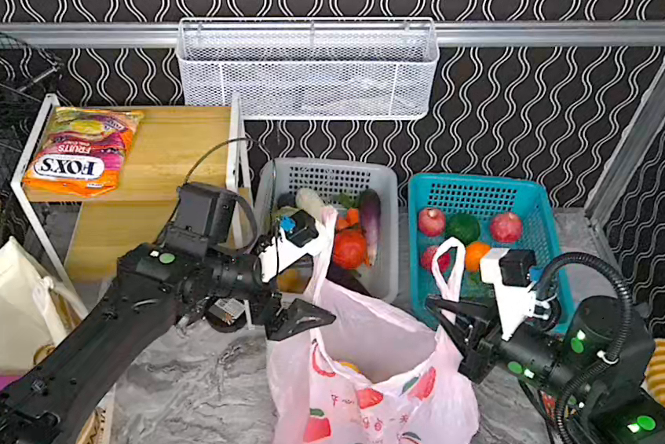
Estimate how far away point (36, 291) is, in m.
0.74
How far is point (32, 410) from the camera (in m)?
0.46
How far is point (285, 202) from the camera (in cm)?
117.7
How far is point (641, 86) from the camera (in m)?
1.04
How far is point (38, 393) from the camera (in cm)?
47.2
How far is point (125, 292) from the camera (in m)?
0.57
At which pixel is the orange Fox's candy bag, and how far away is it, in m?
(80, 151), 0.795 m
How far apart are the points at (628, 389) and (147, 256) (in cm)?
49.1
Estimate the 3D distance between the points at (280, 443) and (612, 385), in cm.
46.4
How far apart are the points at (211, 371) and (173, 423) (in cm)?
10.8
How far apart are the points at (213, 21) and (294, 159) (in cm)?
31.0
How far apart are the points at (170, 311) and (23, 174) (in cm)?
34.5
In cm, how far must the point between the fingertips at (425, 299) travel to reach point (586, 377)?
20.0
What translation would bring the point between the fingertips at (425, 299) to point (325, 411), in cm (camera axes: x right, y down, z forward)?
-11.4, 15.4, 8.8
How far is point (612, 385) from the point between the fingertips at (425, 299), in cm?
21.9
